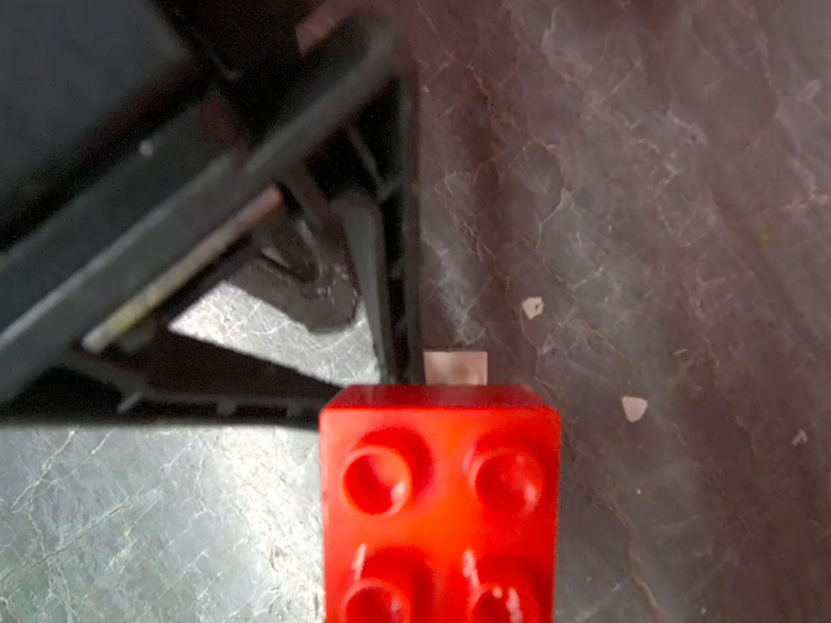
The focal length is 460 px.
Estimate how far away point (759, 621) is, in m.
0.164
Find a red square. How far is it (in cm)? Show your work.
Location: (441, 459)
Edge pixels: (325, 518), (556, 518)
Size in the image = 556 - 325 = 231 px
True size ≈ 3.1 cm
Depth = focal length * true size / size in the image = 460 * 3.1 / 231 = 6.2 cm
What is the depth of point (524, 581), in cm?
6.2
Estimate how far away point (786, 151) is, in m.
0.156
